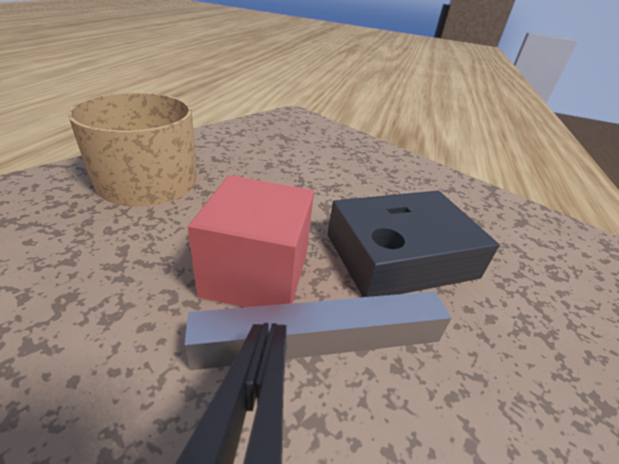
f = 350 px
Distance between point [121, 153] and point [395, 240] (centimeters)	14
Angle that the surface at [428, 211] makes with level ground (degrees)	0
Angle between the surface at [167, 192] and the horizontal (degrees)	86
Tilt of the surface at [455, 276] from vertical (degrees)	0
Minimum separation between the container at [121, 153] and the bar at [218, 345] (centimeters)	10
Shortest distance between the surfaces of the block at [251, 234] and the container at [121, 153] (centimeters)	5
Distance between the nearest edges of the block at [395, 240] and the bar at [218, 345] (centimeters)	1
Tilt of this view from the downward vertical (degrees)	53
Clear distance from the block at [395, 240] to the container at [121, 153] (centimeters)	9
